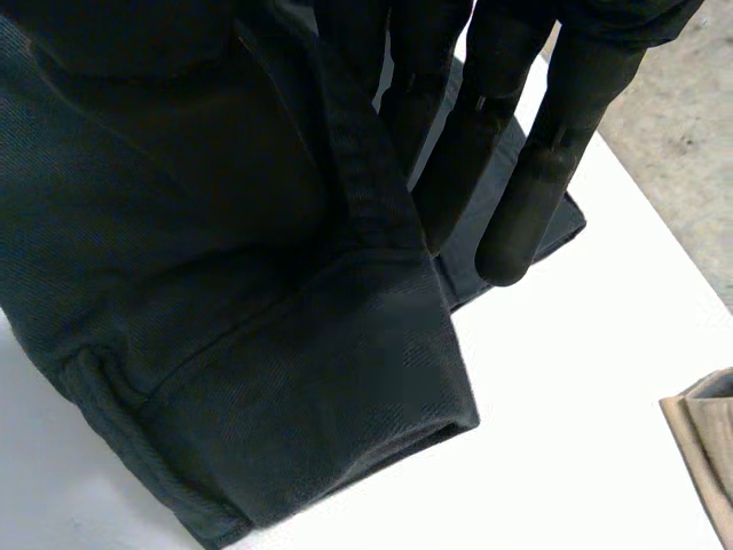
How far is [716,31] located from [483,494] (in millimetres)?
639

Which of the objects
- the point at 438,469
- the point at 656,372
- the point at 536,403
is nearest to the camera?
the point at 438,469

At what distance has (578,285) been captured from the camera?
1.124 feet

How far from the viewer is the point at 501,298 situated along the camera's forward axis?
0.27 m

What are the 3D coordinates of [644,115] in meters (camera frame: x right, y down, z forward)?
(0.381, -0.211, 0.605)

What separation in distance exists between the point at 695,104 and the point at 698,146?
5.2 cm

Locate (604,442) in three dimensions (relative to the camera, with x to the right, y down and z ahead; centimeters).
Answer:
(14.1, 10.0, 26.2)

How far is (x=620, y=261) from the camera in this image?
16.64 inches

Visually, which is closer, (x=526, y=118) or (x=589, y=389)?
(x=589, y=389)

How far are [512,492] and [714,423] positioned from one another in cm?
18.7

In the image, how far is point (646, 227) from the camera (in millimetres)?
546

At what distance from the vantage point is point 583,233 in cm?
40.0

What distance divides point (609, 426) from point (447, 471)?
145 mm

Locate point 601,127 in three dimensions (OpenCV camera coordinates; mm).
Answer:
(344, -206, 643)

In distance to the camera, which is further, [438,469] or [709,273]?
[709,273]

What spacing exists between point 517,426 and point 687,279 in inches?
18.10

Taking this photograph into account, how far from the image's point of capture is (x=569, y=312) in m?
0.31

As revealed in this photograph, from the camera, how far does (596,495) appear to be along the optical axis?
234 mm

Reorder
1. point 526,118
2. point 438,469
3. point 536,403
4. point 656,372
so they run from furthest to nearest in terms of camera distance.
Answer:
point 526,118 > point 656,372 > point 536,403 > point 438,469

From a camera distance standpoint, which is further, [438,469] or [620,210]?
[620,210]

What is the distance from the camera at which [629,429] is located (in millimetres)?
284

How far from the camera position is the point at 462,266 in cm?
26.4

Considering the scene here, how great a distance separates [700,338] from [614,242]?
139 millimetres
